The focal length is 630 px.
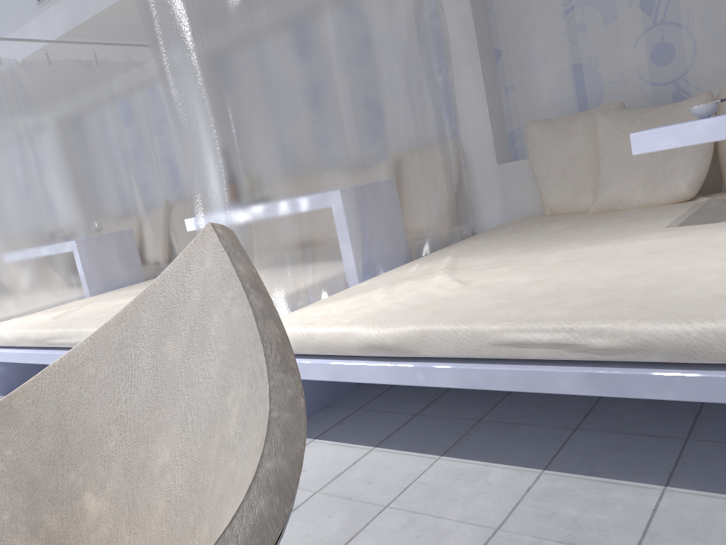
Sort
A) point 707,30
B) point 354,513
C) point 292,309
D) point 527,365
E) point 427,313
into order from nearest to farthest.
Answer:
point 527,365
point 354,513
point 427,313
point 292,309
point 707,30

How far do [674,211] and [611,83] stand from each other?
0.99 m

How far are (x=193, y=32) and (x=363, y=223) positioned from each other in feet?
3.24

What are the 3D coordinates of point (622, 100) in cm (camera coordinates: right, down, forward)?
(132, -87, 322)

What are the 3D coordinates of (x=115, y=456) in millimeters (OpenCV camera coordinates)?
(-397, 295, 1015)

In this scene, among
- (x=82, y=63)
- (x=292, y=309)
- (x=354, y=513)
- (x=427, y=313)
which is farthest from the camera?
(x=82, y=63)

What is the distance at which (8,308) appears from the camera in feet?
11.8

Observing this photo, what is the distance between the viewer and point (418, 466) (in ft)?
5.58

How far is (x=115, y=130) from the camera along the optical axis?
4.22 metres

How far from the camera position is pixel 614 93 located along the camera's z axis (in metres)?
3.23

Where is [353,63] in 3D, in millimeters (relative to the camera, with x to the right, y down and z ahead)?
(-43, -894, 2704)

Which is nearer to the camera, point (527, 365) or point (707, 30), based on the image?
point (527, 365)

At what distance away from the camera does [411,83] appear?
3.01 meters

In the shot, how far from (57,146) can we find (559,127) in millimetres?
2936

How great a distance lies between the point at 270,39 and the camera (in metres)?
2.29

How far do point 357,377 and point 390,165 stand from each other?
4.43 ft

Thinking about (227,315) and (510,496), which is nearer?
(227,315)

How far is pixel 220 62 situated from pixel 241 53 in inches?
3.6

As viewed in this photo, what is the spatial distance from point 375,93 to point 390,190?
1.38 feet

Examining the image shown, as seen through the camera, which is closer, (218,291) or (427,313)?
(218,291)

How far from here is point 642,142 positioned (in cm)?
189

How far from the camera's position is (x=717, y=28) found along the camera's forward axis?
2.91 m

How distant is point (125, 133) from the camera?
4.27 meters
